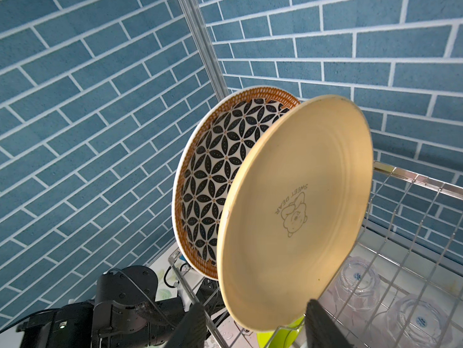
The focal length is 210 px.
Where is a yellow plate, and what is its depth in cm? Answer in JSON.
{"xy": [293, 212], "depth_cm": 20.1}
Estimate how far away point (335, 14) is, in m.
0.341
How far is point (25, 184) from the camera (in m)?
0.468
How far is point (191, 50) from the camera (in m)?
0.603
